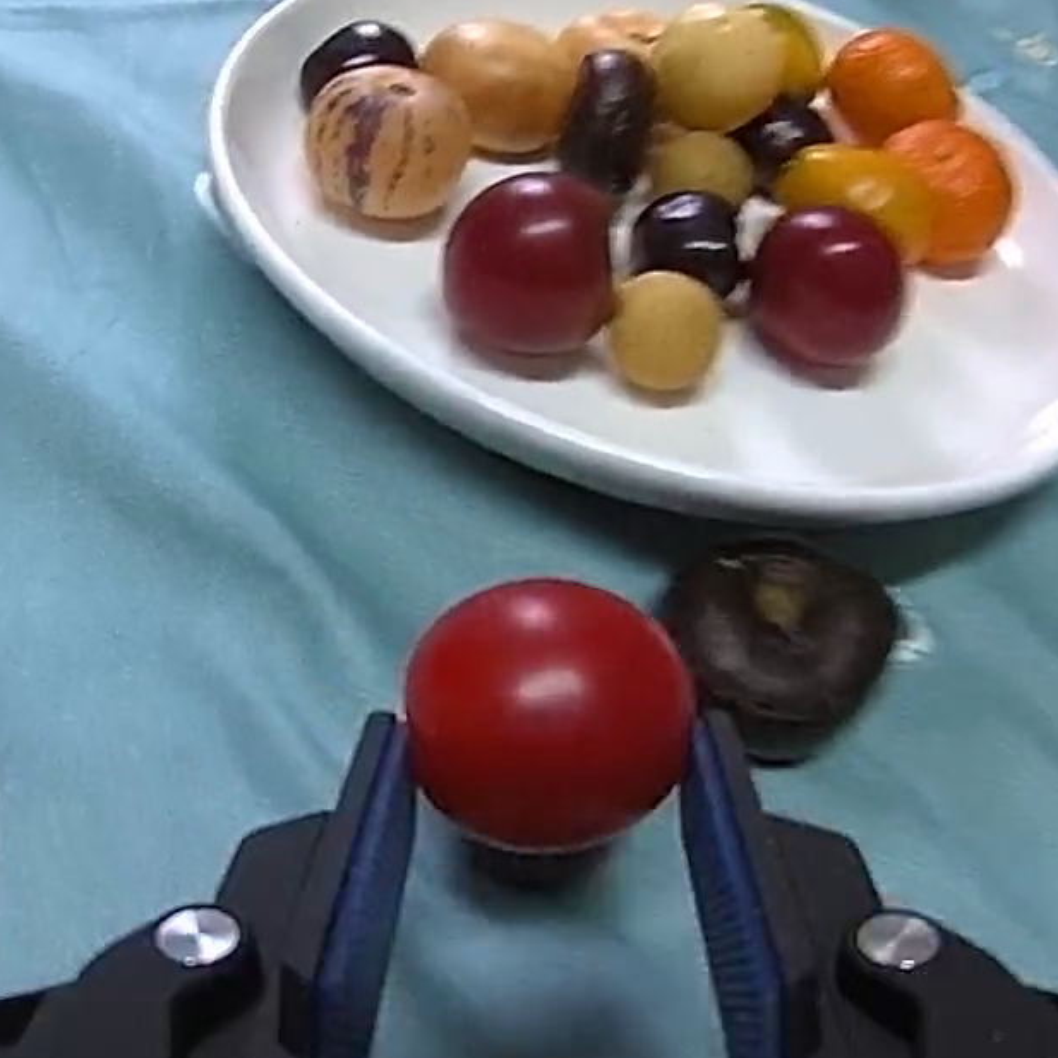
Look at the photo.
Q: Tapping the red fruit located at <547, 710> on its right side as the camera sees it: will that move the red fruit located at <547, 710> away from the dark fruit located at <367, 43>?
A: no
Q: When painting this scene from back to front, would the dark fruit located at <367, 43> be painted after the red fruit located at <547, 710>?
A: no
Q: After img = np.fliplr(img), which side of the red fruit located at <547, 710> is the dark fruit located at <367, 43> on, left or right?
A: right
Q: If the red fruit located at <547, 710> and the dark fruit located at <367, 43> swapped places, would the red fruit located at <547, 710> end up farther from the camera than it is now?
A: yes
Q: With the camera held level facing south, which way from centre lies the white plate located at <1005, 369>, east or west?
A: west
